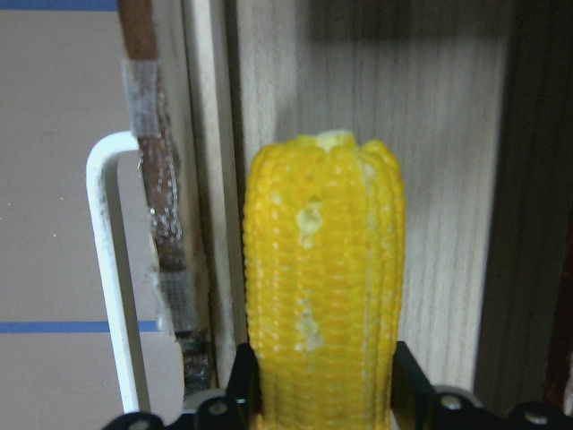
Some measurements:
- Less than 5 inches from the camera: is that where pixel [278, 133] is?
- No.
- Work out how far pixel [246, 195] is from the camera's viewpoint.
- 5.3 inches.
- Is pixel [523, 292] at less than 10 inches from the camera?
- Yes.
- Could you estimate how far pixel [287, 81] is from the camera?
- 7.2 inches.
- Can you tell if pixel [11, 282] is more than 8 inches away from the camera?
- Yes.
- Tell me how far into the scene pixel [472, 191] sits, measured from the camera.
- 7.8 inches.
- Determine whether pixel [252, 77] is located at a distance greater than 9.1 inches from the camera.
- No.
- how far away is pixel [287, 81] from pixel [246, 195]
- 2.8 inches.
